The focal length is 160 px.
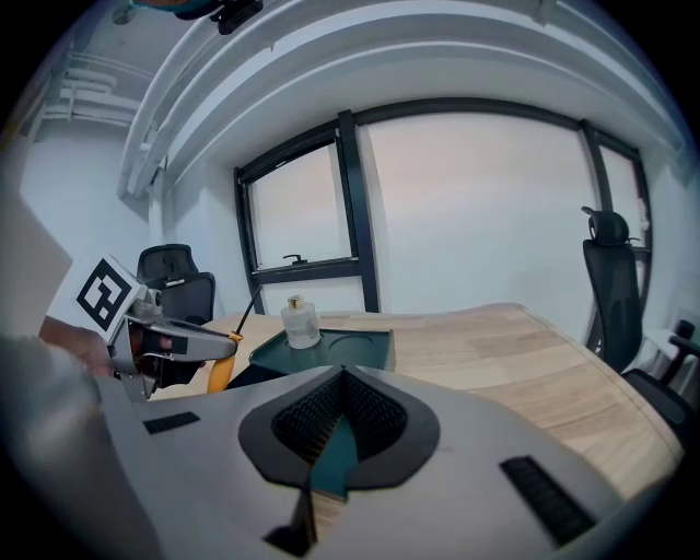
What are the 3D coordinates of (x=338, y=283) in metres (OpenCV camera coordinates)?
(-0.056, 0.005, 0.950)

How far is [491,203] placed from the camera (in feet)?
2.06

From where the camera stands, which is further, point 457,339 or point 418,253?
point 418,253

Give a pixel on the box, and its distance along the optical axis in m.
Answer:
[340,348], 0.282 m

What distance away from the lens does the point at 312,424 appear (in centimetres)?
6.7

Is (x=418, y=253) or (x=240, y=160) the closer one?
(x=418, y=253)

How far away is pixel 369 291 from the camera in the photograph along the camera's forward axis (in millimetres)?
848

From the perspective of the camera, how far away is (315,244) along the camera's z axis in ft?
3.17

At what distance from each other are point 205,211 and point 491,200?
63.81 inches

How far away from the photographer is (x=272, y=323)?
617 mm

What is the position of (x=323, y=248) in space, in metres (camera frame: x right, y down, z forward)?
(-0.148, -0.202, 0.958)

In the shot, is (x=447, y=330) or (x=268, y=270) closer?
(x=447, y=330)

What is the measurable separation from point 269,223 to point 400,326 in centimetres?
104.3

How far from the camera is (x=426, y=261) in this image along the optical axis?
0.80 m

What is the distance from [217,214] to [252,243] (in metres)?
0.31

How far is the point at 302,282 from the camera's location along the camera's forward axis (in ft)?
3.37

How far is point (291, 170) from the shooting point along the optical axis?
0.90 metres

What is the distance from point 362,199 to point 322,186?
293 mm
